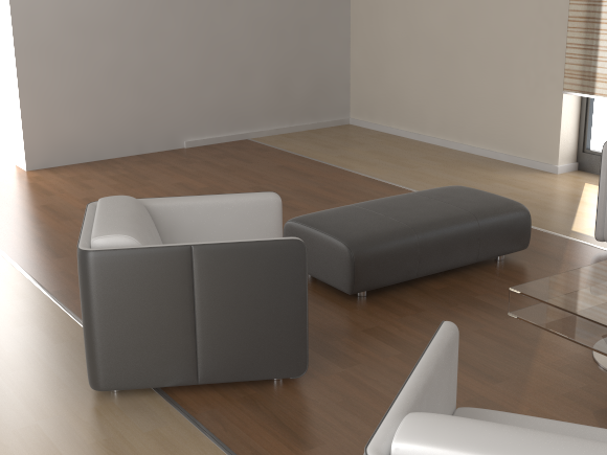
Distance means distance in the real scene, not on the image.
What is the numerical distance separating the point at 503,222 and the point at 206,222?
5.92 ft

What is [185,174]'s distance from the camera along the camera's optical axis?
7543 millimetres

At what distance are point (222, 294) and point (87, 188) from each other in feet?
12.2

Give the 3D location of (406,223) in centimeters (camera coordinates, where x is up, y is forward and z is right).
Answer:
(2, 497, 55)

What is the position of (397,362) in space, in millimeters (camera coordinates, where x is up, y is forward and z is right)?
(-597, 4132, 413)

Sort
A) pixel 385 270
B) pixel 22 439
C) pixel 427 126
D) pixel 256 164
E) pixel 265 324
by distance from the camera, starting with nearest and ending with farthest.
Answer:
1. pixel 22 439
2. pixel 265 324
3. pixel 385 270
4. pixel 256 164
5. pixel 427 126

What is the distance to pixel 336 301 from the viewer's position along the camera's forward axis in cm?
483

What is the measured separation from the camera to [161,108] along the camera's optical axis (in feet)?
27.2

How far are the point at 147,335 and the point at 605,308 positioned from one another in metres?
1.90

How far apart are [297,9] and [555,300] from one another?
552 centimetres

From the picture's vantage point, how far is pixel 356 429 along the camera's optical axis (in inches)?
140

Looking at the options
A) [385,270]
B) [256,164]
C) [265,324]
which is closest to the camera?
[265,324]

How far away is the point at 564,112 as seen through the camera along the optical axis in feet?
23.9

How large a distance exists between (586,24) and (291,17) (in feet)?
9.73

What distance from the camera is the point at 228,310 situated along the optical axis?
3.73 metres

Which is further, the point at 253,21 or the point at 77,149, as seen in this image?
the point at 253,21

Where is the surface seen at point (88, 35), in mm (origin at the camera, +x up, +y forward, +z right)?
(1625, 7751, -1815)

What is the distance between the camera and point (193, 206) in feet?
14.2

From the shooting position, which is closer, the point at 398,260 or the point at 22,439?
the point at 22,439

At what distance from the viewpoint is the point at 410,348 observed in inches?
168

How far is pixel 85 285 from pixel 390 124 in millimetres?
5770

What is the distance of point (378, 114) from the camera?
360 inches

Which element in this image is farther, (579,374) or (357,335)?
(357,335)
